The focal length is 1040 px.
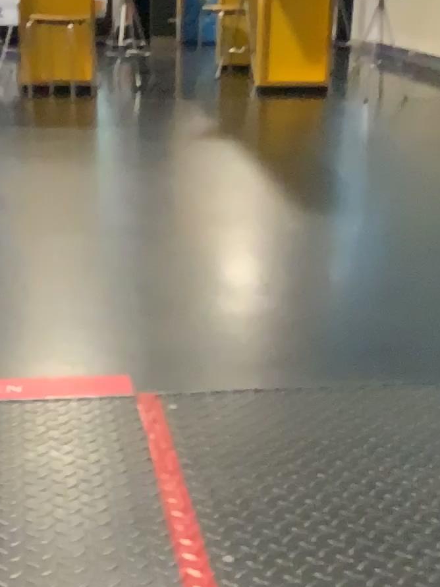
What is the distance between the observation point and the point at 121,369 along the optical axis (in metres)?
2.13

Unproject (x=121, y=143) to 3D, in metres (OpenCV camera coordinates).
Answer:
(-0.43, -0.66, 4.65)

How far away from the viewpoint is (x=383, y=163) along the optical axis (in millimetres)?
4366

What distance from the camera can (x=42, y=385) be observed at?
203 cm

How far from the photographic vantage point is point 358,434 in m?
1.88

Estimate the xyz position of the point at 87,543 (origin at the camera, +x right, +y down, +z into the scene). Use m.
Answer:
(-0.19, 0.36, 1.49)

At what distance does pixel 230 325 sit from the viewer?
2.42 metres

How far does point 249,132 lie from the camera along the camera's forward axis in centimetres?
495

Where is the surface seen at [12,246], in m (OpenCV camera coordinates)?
(-0.60, -0.13, 3.04)

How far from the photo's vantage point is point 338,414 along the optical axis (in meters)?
1.96

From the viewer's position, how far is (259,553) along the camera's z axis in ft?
4.85

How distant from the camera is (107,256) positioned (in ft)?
9.70
